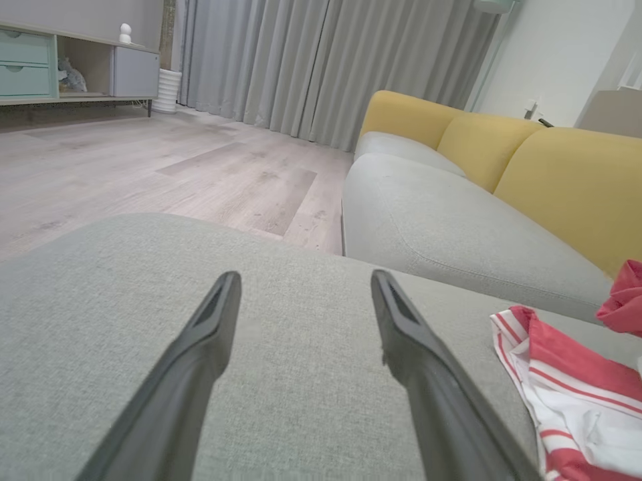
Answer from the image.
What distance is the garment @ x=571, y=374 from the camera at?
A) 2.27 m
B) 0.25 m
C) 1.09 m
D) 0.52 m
B)
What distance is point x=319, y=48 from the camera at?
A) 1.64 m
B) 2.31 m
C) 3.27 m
C)
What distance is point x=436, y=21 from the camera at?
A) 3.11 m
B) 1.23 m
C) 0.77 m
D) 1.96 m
A)
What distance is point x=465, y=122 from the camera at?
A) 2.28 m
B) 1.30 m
A)
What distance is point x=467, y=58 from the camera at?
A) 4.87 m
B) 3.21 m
B)
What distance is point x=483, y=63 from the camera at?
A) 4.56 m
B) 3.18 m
B)
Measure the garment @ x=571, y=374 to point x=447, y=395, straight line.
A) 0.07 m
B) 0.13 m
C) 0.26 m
C)
